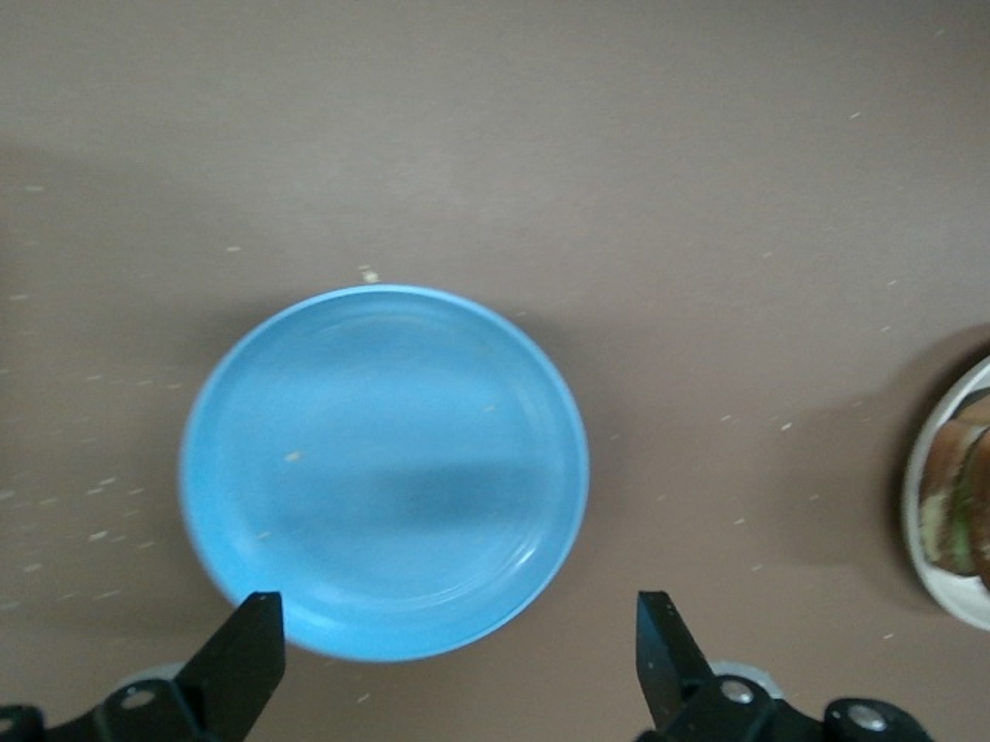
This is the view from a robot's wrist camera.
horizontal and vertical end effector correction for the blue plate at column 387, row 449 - left: 4.9 cm, up: 1.2 cm
